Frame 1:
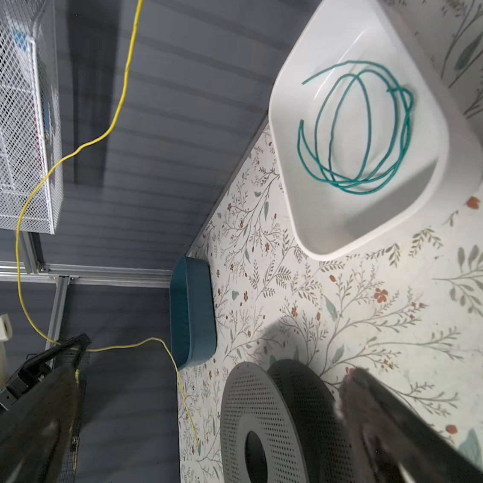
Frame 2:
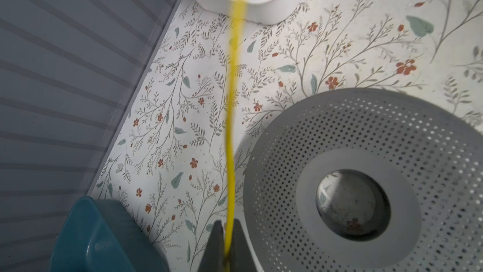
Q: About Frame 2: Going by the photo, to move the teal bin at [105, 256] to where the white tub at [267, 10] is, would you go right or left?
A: right
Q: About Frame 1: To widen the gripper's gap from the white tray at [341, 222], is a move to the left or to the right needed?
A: left
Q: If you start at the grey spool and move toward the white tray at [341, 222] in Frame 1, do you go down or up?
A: up
